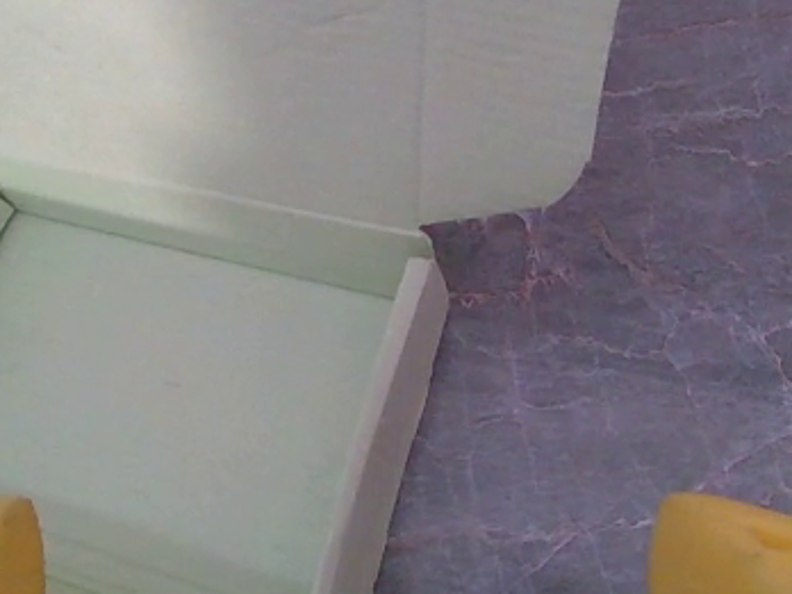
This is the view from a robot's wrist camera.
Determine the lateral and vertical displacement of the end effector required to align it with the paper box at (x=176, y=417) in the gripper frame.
Left: 4.7 centimeters / down: 9.3 centimeters

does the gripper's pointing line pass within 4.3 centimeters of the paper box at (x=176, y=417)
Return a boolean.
False

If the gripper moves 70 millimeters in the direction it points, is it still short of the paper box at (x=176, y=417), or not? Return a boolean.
True

